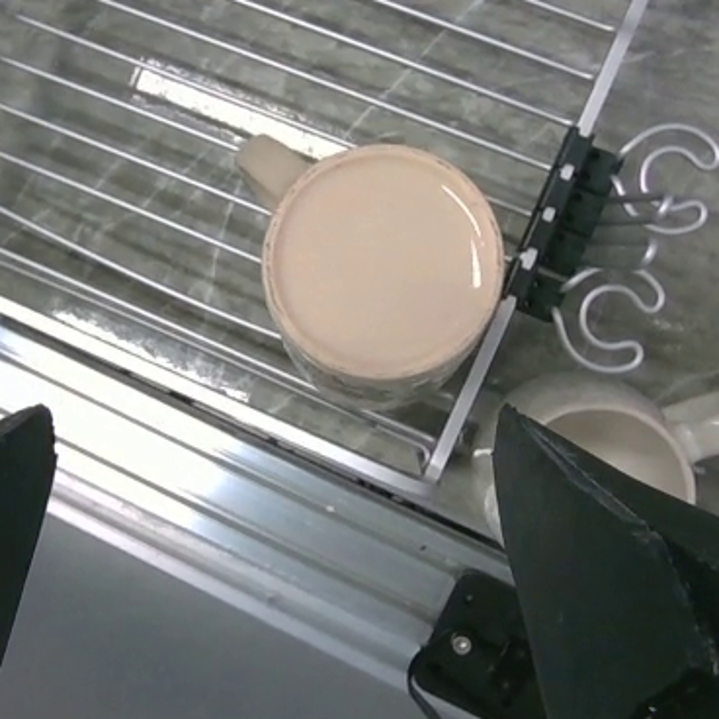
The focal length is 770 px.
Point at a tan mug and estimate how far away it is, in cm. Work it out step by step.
Position in the image: (383, 243)
Endpoints: (265, 284), (500, 236)
Span in the image = sqrt((500 - 265)^2 + (284 - 236)^2) = 240 px
True span ≈ 7.3 cm
Distance = focal length * true span / span in the image = 770 * 7.3 / 240 = 23.4 cm
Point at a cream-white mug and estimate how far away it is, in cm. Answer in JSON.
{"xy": [653, 442], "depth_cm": 32.1}
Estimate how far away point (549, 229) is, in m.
0.339
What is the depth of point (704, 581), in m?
0.073
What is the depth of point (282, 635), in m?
0.425
